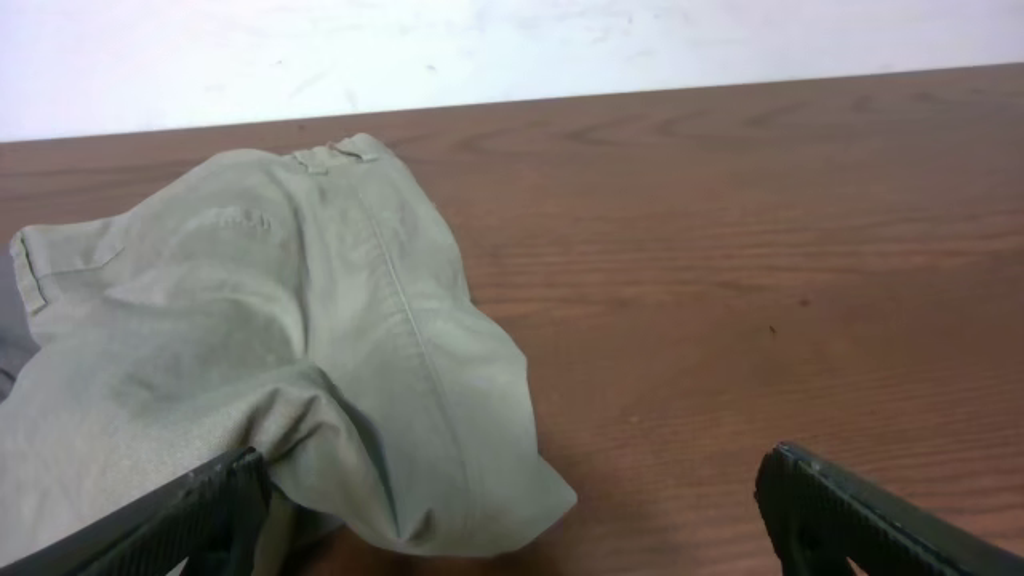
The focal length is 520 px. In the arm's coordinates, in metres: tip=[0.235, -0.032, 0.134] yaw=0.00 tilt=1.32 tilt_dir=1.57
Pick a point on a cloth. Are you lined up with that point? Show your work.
Cloth: at (253, 317)
Where the gripper would land, going straight down: below the image
Gap right in the image ≈ -0.111 m
Gap up in the image ≈ 0.108 m
Image right, in the arm's axes = (cos(yaw), sin(yaw)) = (cos(0.00), sin(0.00)) = (1.000, 0.000)
Image up, in the arm's axes = (-sin(yaw), cos(yaw)) = (0.000, 1.000)
Move = gap right * image right + gap up * image up = -0.111 * (1.000, 0.000) + 0.108 * (0.000, 1.000) = (-0.111, 0.108) m
Goal = tip + move = (0.235, -0.032) + (-0.111, 0.108) = (0.124, 0.076) m
Length of the move = sqrt((-0.111)^2 + 0.108^2) = 0.155 m
Lined up (within 0.02 m)? 0.155 >= 0.02, so no
